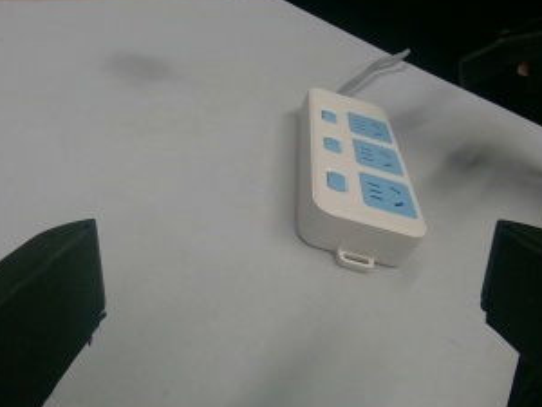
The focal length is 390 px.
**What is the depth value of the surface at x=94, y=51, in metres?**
About 0.340 m.

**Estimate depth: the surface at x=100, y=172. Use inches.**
About 9.1 in.

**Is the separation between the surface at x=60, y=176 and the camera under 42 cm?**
Yes.

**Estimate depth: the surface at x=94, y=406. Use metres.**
About 0.140 m.

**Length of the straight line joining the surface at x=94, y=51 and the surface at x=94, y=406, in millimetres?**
About 303 mm.

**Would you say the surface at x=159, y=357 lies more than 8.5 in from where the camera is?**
No.

